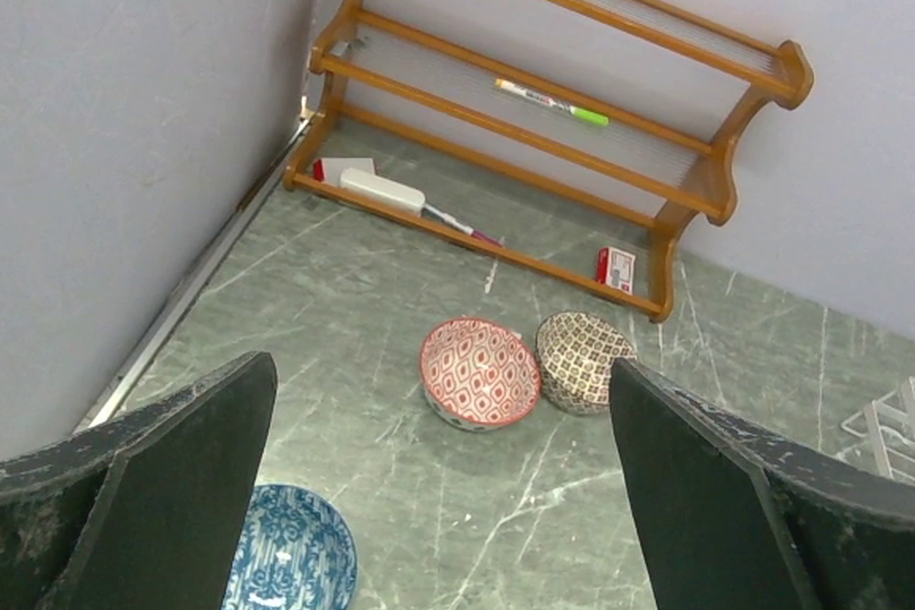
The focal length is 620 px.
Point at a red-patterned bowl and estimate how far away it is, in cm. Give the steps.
Location: (481, 372)
Edge pixels: (422, 374), (539, 374)
Size in pixels = 539 - 422 = 117 px
True size ≈ 11.3 cm
Distance = focal length · true size / size in pixels = 620 · 11.3 / 117 = 59.9 cm
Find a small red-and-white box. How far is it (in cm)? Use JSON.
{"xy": [613, 272], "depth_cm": 77.9}
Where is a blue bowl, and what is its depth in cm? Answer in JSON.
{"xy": [291, 588], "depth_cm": 45.6}
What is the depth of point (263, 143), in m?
0.729
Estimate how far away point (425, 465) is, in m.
0.564
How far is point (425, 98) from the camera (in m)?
0.668
